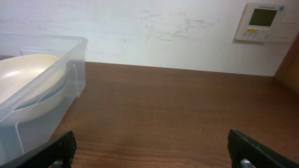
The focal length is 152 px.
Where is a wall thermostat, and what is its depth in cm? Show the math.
Location: (259, 21)
Edge pixels: (241, 20), (280, 24)
Size in pixels = √((280 − 241)² + (24 − 20)²) = 39 px
Physical size ≈ 14.0 cm
Distance = focal length × physical size / size in pixels = 152 × 14.0 / 39 = 54.6 cm
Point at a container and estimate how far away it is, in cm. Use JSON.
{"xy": [61, 70], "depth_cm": 27.6}
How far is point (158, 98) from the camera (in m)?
0.427
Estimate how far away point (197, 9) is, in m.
0.517
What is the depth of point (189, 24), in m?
0.541
